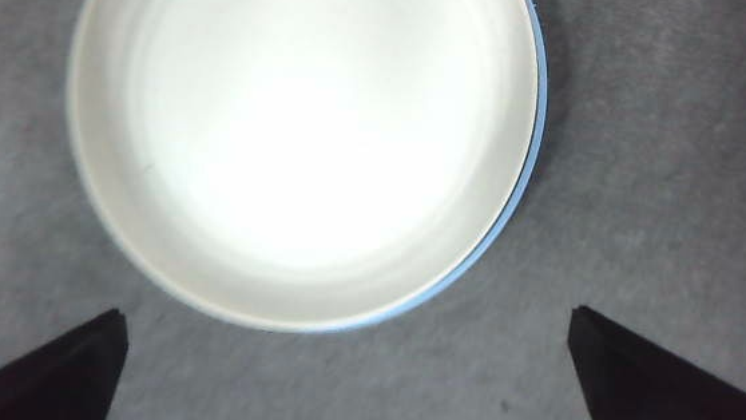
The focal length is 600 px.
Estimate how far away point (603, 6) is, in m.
0.254
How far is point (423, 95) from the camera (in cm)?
27.2
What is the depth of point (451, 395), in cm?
26.7
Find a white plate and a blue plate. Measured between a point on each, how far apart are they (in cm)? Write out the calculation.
White plate: at (304, 84), depth ≈ 28.2 cm
Blue plate: at (536, 64), depth ≈ 23.9 cm
Gap in the image plane ≈ 9.5 cm
Depth gap = 28.2 - 23.9 = 4.3 cm
Total distance = sqrt(gap in the image plane^2 + depth gap^2) = sqrt(9.5^2 + 4.3^2) = 10.4 cm
